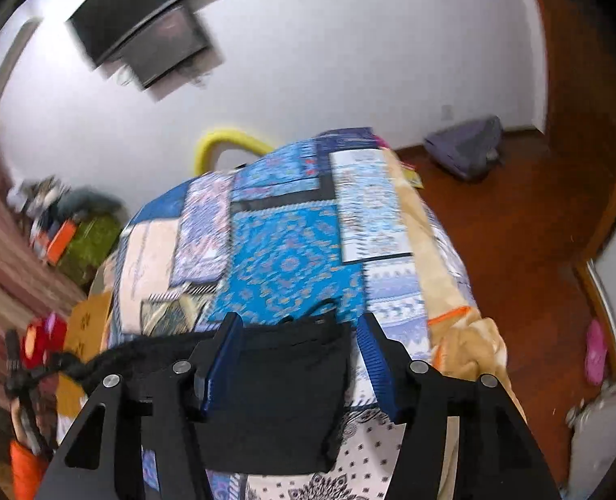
depth check: the spot at (382, 150) vs the wooden floor at pixel (506, 240), which is farther
Answer:
the wooden floor at pixel (506, 240)
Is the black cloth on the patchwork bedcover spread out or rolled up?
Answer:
Spread out
Tell me the distance between the camera and the yellow tube at pixel (224, 138). [mm]
Answer:
1157 millimeters
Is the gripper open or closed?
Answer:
The gripper is open.
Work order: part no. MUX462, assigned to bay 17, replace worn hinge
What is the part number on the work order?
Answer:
MUX462
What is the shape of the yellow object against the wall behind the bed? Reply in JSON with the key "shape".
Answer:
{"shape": "curved"}
How far is the spot at pixel (466, 333) from where the picture was taken? [mm]
Answer:
247 millimeters
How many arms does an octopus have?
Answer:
Eight
